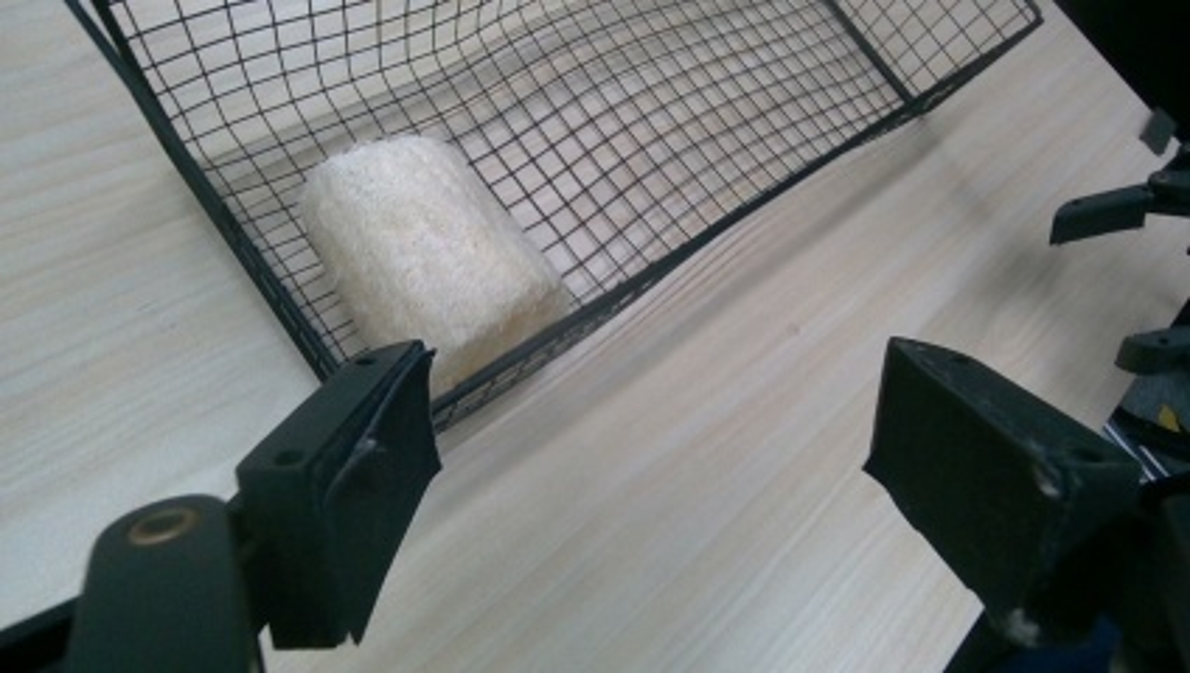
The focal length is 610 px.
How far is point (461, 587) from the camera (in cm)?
21.2
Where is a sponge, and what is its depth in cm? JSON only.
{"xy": [422, 264], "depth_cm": 17.6}
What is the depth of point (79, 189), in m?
0.21
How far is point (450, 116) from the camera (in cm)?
26.8
